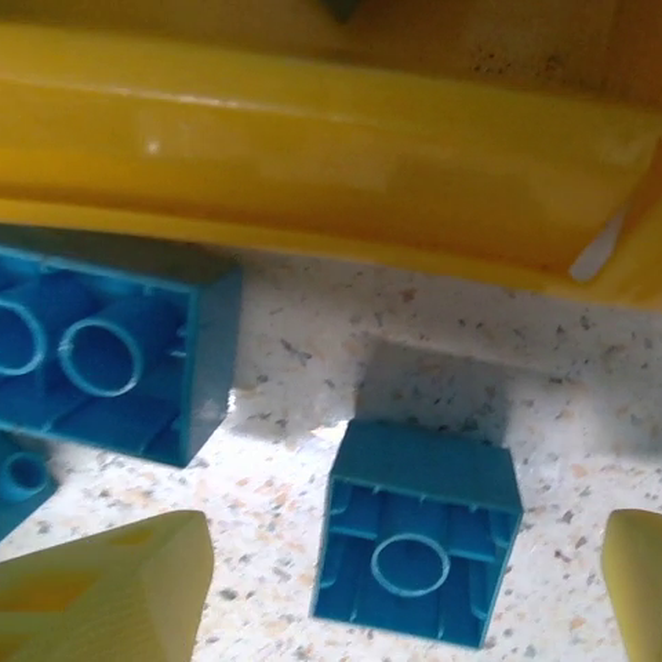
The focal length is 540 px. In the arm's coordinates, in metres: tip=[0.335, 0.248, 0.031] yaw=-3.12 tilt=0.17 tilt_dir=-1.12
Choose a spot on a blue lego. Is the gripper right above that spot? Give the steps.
Blue lego: at (425, 504)
Where the gripper would land: (405, 537)
Offset right in the picture ≈ 0.003 m
Offset up in the picture ≈ 0.005 m
Picture right, in the arm's axes = (cos(yaw), sin(yaw)) = (cos(-3.12), sin(-3.12)) = (-1.000, -0.022)
Picture up, in the arm's axes = (-sin(yaw), cos(yaw)) = (0.022, -1.000)
Move = offset right × picture right + offset up × picture up = 0.003 × (-1.000, -0.022) + 0.005 × (0.022, -1.000) = (-0.003, -0.005) m
New position = tip + move = (0.335, 0.248) + (-0.003, -0.005) = (0.332, 0.243) m
Distance to move = √((-0.003)² + (-0.005)²) = 0.006 m
Lined up (within 0.02 m)? 0.006 < 0.02, so yes
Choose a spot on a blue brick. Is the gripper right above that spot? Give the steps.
Blue brick: at (4, 482)
Where the gripper would land: (405, 537)
Offset right in the picture ≈ -0.080 m
Offset up in the picture ≈ 0.002 m
Picture right, in the arm's axes = (cos(yaw), sin(yaw)) = (cos(-3.12), sin(-3.12)) = (-1.000, -0.022)
Picture up, in the arm's axes = (-sin(yaw), cos(yaw)) = (0.022, -1.000)
Move = offset right × picture right + offset up × picture up = -0.080 × (-1.000, -0.022) + 0.002 × (0.022, -1.000) = (0.080, 0.000) m
New position = tip + move = (0.335, 0.248) + (0.080, 0.000) = (0.415, 0.248) m
Distance to move = √(0.080² + 0.000²) = 0.080 m
Lined up (within 0.02 m)? 0.080 ≥ 0.02, so no
